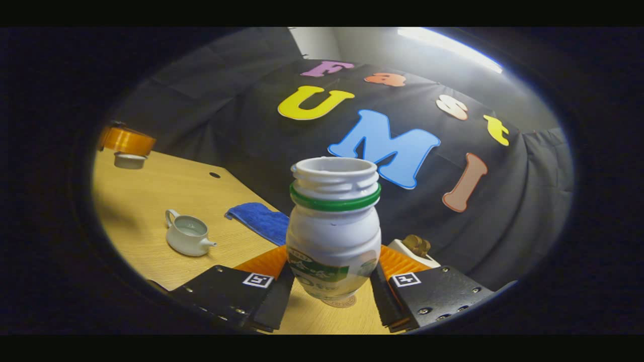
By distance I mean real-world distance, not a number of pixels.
### Work out how far point (302, 278) is from point (359, 217). Round it.
About 7 cm

### how far point (277, 261) from point (249, 139)
Round it.
About 66 cm

### Answer this for the image: point (249, 139) closer to the camera than point (420, 171)?
No

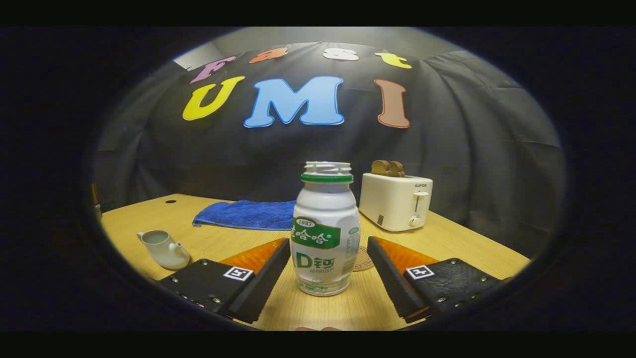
### Work out how far point (339, 118) is from point (346, 235). Round it.
About 49 cm

### how far point (240, 131) from point (329, 166)
Round it.
About 53 cm

### Answer this for the image: point (392, 233) closer to the camera than point (292, 172)?
Yes

